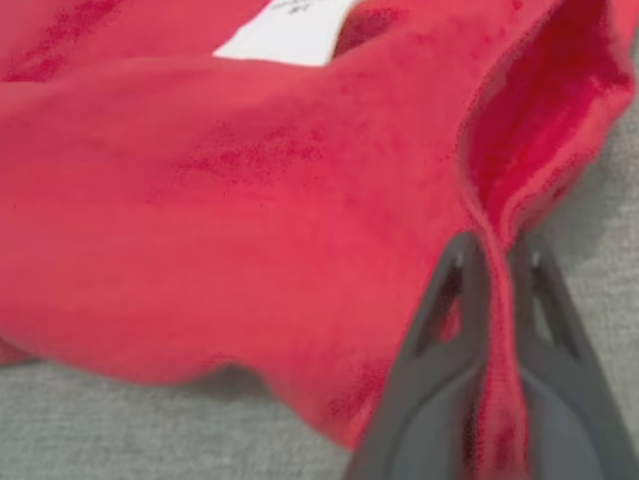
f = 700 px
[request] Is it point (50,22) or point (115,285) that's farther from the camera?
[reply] Point (50,22).
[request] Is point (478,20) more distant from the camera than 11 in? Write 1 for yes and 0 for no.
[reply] 0
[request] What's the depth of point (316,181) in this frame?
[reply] 5.0 in.
